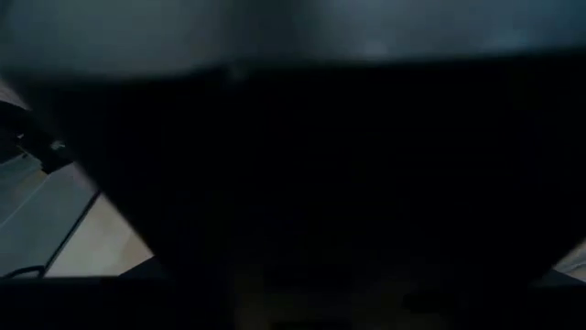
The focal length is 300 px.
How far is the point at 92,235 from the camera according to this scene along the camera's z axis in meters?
0.362

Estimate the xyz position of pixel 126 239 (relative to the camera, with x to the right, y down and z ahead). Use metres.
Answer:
(-0.185, 0.081, 0.322)

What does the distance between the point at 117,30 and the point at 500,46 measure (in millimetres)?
50

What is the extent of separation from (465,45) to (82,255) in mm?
416

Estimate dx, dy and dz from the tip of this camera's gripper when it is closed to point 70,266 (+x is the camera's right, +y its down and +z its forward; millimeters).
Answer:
(-264, 95, 220)

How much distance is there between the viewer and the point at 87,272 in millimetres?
306

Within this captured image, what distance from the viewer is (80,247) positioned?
349 millimetres

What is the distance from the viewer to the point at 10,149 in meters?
0.582

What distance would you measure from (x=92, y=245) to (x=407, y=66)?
412 mm

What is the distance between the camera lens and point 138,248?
0.983ft

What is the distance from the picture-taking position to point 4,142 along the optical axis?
56.7 cm

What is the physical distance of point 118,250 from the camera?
0.312m

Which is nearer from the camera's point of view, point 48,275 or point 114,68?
point 114,68

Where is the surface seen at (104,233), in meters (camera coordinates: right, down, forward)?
(-0.229, 0.081, 0.353)

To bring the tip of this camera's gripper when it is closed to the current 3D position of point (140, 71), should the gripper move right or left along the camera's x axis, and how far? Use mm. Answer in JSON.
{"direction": "left", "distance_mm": 30}

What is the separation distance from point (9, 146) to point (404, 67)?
2.588 feet

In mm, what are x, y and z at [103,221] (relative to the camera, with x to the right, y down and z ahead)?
(-248, 72, 378)

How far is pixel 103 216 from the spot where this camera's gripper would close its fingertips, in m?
0.384

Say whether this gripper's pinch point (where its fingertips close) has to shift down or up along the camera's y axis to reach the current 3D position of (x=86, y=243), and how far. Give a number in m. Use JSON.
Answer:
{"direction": "down", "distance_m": 0.075}

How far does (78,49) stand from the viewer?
38mm

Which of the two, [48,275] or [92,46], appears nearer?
[92,46]

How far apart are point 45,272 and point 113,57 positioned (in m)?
0.427

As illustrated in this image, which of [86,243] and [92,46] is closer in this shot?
[92,46]

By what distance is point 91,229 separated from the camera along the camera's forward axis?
0.375m
